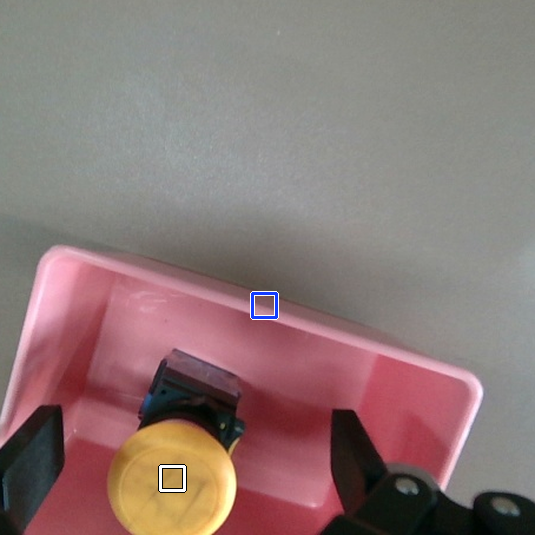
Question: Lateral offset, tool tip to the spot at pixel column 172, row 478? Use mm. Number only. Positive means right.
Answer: -7

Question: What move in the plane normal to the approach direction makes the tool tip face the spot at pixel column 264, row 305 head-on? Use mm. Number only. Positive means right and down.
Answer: [22, -43]

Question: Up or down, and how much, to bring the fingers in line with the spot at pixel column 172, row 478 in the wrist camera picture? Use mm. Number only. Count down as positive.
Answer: 3

